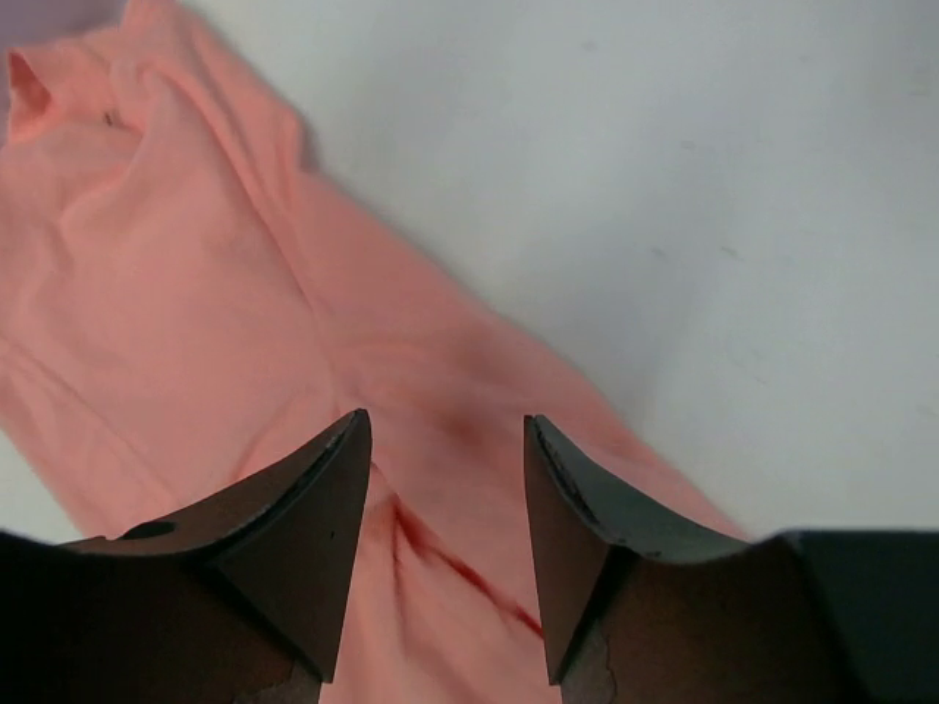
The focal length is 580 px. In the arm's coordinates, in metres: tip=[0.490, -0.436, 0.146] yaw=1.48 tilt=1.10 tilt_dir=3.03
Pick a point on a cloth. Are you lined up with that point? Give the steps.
Cloth: pixel (203, 304)
Where the gripper would land, going straight down: (449, 448)
Gap right in the image ≈ -0.118 m
Gap up in the image ≈ 0.067 m
Image right, in the arm's axes = (cos(yaw), sin(yaw)) = (cos(1.48), sin(1.48)) = (0.091, 0.996)
Image up, in the arm's axes = (-sin(yaw), cos(yaw)) = (-0.996, 0.091)
Move = gap right × image right + gap up × image up = -0.118 × (0.091, 0.996) + 0.067 × (-0.996, 0.091) = (-0.077, -0.111) m
New position = tip + move = (0.490, -0.436) + (-0.077, -0.111) = (0.413, -0.547) m
Distance to move = √((-0.077)² + (-0.111)²) = 0.135 m
Lined up (within 0.02 m)? 0.135 ≥ 0.02, so no
